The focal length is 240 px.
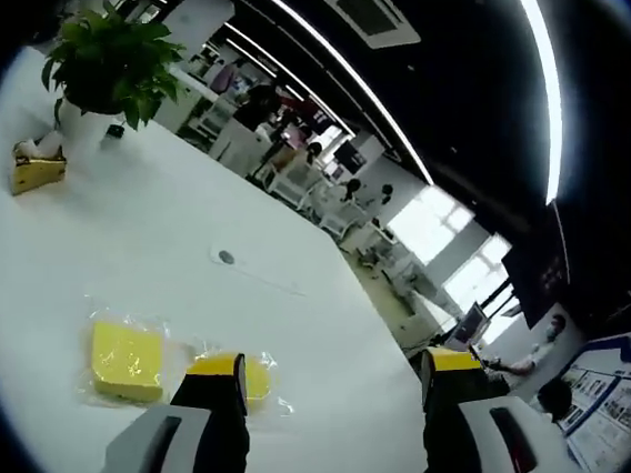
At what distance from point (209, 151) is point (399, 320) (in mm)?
3854

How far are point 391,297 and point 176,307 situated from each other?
4.66 metres

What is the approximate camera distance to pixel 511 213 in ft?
10.36

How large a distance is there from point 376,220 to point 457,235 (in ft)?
6.36

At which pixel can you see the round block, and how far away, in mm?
(258, 380), 274 mm

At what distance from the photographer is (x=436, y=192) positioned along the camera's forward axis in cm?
539.3

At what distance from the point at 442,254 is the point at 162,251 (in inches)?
210.39

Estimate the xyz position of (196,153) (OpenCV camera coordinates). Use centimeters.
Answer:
(-47.7, -32.9, 81.0)

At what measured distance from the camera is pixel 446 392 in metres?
0.06

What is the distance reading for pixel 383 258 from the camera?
479.1 cm

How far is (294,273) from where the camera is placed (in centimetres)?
69.5

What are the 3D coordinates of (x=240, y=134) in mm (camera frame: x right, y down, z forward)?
(-912, -1215, 2543)

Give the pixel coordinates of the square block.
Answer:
[127,361]

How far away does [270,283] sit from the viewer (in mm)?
561

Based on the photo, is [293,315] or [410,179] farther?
[410,179]

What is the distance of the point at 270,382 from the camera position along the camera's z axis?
32.6cm

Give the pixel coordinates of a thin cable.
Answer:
(266, 281)

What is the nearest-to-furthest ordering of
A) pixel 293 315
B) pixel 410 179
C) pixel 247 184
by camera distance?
pixel 293 315 → pixel 247 184 → pixel 410 179

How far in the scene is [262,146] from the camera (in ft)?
9.61

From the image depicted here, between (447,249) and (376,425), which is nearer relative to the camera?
(376,425)
